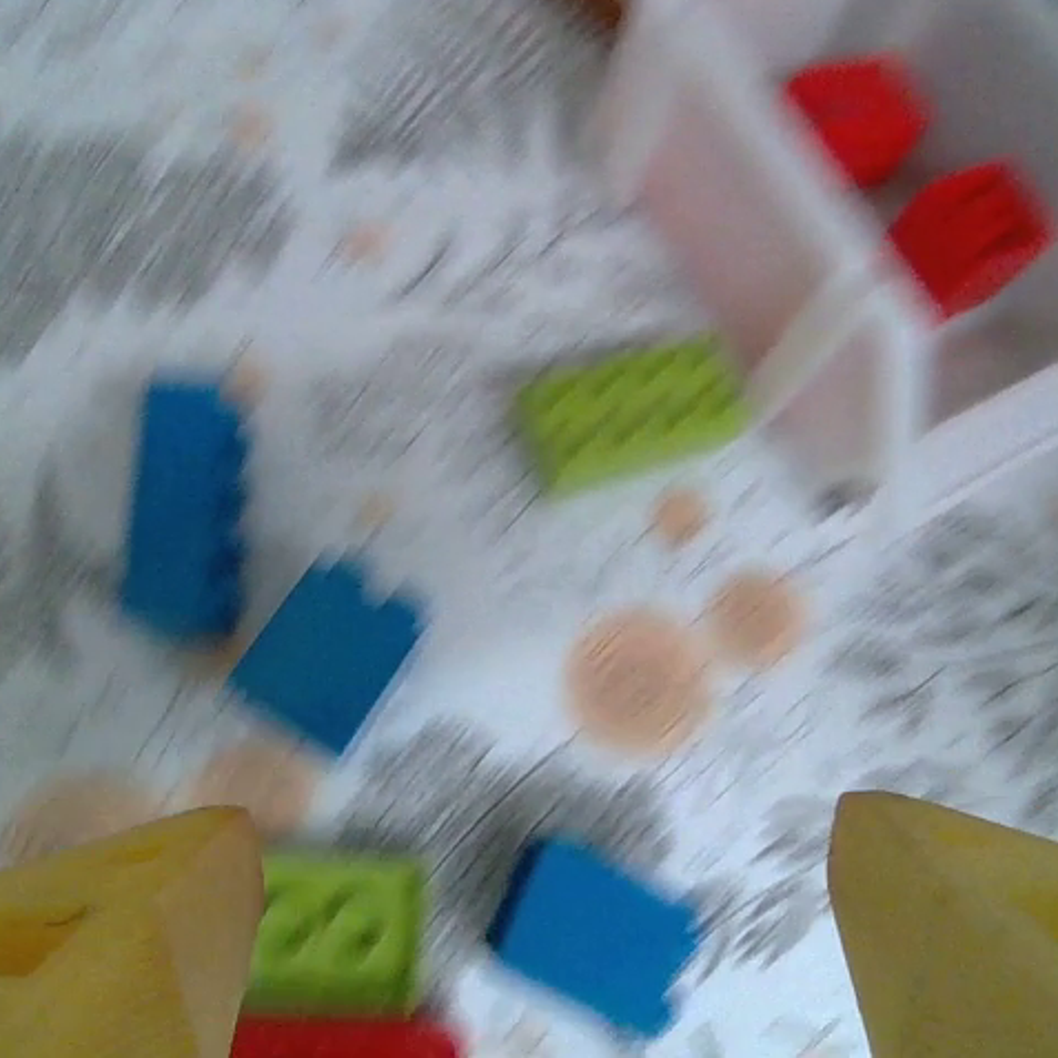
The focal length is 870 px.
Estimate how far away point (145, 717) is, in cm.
22.1
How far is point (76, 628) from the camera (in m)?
0.225
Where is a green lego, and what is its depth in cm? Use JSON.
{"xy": [333, 930], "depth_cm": 20.2}
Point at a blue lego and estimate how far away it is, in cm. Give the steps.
Position in the image: (593, 932)
Edges: (563, 996), (631, 876)
Apparent span = √((631 − 563)² + (996 − 876)²) = 138 px
Actual span ≈ 2.9 cm
Distance from the camera = focal length × actual span / apparent span = 870 × 2.9 / 138 = 18.3 cm
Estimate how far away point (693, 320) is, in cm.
28.7
